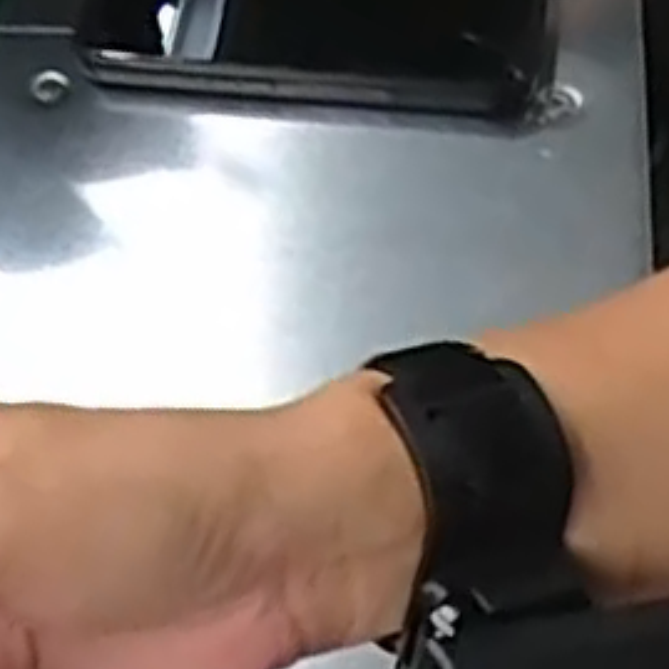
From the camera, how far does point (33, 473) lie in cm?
26.1

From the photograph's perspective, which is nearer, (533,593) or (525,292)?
(533,593)

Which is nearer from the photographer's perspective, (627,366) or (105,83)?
(627,366)

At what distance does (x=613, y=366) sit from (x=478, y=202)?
0.536 ft

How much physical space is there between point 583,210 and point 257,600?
22.6cm

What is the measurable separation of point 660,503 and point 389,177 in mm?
196

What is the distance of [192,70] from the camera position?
0.507 m

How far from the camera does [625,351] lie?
0.328 m

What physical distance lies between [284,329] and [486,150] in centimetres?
9.5

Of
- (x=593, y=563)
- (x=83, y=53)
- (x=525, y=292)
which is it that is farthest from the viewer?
(x=83, y=53)

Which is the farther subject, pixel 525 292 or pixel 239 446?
pixel 525 292

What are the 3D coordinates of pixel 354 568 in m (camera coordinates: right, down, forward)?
(0.004, 0.048, 0.300)

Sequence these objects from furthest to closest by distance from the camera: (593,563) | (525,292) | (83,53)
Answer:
1. (83,53)
2. (525,292)
3. (593,563)

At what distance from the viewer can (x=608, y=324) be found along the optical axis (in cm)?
33.2

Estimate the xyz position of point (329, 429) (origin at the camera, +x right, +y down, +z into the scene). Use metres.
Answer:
(-0.001, 0.019, 0.293)

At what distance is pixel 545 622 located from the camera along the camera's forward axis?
294mm

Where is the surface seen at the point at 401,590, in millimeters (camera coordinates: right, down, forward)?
(14, 53, 307)

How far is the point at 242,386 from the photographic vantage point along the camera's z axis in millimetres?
473

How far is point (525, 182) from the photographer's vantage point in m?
0.481

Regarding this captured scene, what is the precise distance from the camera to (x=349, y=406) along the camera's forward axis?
29.9 cm

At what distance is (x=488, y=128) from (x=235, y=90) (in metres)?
0.091

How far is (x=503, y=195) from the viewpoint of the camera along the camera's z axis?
47.9 centimetres
